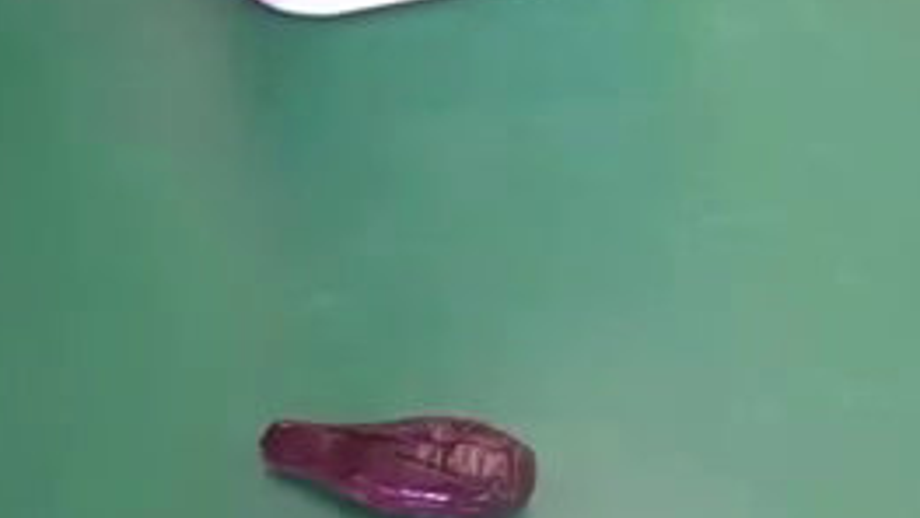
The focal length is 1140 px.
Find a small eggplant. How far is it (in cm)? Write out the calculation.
Position in the image: (435, 470)
Edge pixels: (274, 470), (533, 470)
Span in pixels = 533 - 274 = 259 px
Real span: about 5.7 cm
Distance from the camera = focal length * real span / span in pixels = 1140 * 5.7 / 259 = 25.1 cm
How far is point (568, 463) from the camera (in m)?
0.26
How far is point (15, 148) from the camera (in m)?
0.29
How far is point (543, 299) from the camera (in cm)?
28.4
